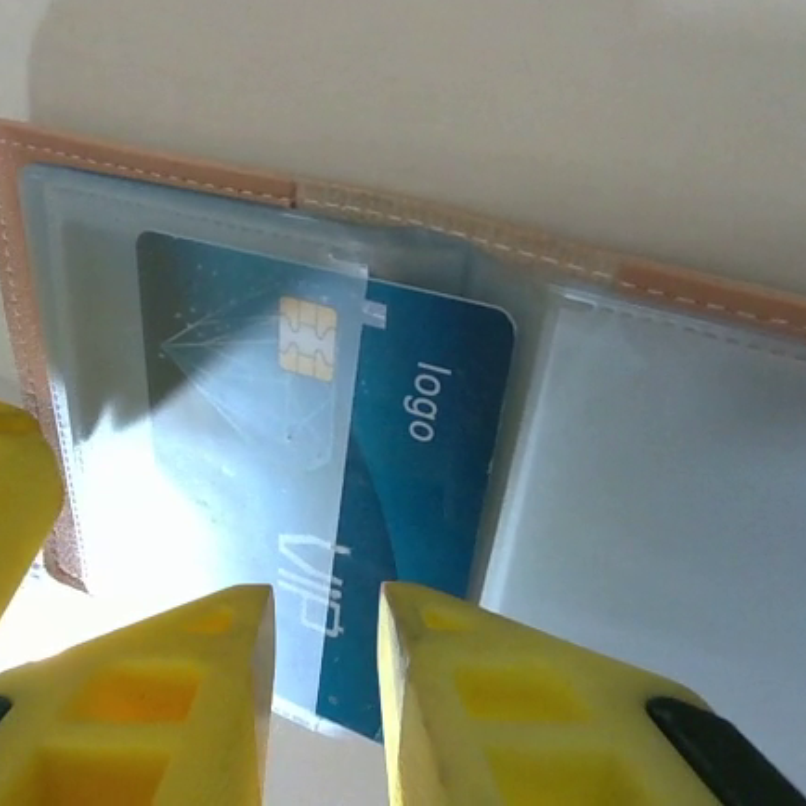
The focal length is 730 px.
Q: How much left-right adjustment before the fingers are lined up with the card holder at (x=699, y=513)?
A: 43 mm to the right, approximately.
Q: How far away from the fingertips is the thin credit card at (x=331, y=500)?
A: The fingertips are 19 mm from the thin credit card at (x=331, y=500).
